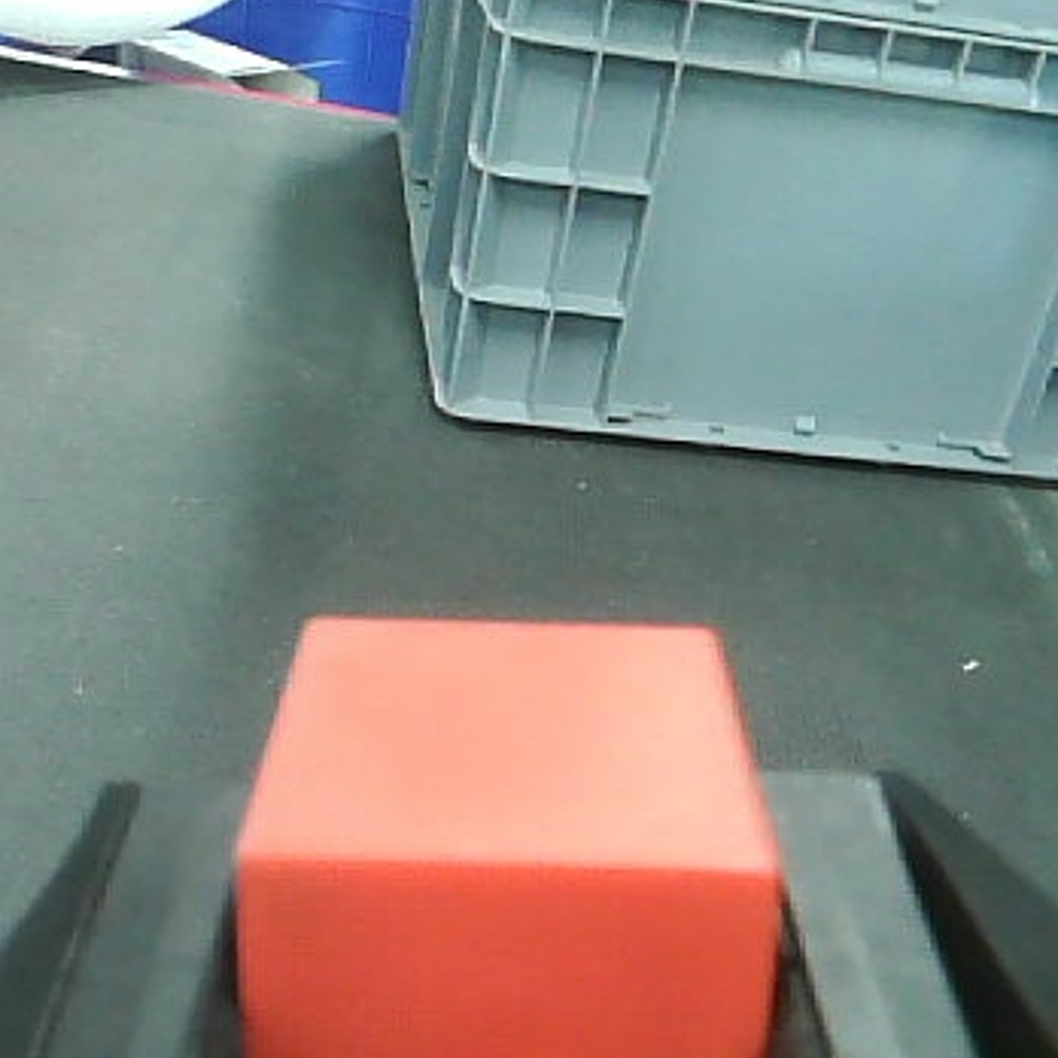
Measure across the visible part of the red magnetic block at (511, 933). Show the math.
Real size ≈ 3.2 cm
Edge pixels: (235, 933), (779, 933)
Apparent size = 779 − 235 = 544 px
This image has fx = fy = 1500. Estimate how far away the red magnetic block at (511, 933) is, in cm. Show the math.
Depth = focal length × real size / apparent size = 1500 × 3.2 / 544 = 8.8 cm
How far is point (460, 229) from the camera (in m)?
0.76
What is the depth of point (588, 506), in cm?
71.9
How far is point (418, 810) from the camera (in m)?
0.09
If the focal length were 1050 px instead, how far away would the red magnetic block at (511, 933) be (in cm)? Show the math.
Depth = focal length × real size / apparent size = 1050 × 3.2 / 544 = 6.2 cm
